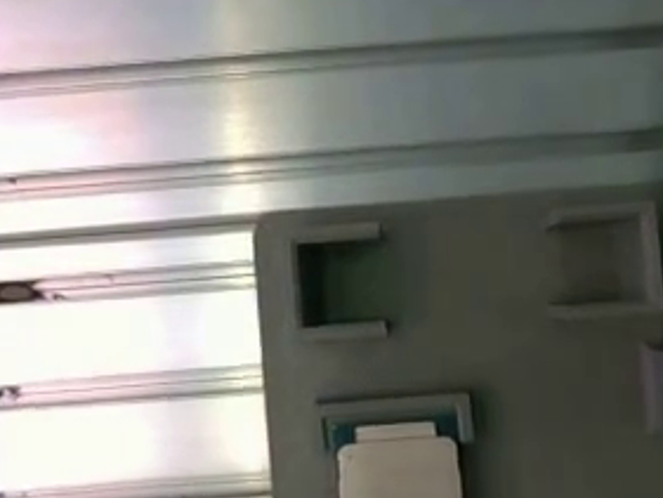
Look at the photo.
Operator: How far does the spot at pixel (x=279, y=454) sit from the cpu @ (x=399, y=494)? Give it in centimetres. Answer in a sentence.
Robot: The distance separating the cpu @ (x=399, y=494) and the spot at pixel (x=279, y=454) is roughly 4.8 cm.
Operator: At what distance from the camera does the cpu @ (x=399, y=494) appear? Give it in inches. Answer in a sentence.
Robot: Along the camera's viewing axis, the cpu @ (x=399, y=494) is 12.9 in out.
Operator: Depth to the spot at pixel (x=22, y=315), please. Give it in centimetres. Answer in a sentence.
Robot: From the lens, the spot at pixel (x=22, y=315) is about 36.1 cm away.
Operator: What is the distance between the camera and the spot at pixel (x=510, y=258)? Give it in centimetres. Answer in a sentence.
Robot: Relative to the camera, the spot at pixel (x=510, y=258) sits at a depth of 34.4 cm.
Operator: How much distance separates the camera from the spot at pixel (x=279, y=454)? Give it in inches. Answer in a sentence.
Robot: In camera coordinates, the spot at pixel (x=279, y=454) has a depth of 13.6 in.
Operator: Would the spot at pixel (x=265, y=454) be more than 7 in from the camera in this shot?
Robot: Yes.
